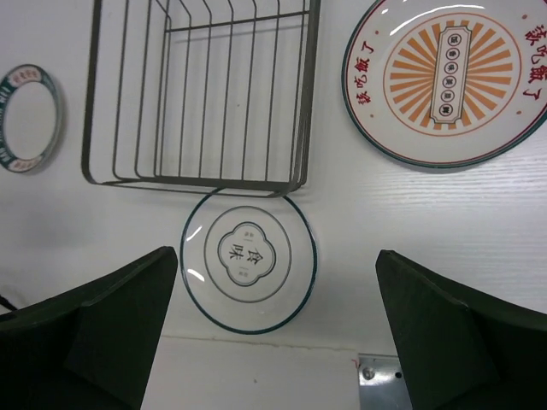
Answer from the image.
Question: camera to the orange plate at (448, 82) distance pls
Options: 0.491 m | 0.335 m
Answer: 0.335 m

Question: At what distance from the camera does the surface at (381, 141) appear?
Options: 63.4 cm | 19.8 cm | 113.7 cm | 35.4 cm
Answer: 35.4 cm

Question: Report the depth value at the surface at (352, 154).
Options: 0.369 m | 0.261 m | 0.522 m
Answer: 0.369 m

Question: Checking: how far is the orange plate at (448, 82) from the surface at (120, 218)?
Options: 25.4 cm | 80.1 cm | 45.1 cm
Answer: 45.1 cm

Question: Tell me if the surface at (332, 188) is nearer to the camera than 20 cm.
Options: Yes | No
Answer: No

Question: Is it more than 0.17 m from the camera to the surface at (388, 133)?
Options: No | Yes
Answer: Yes

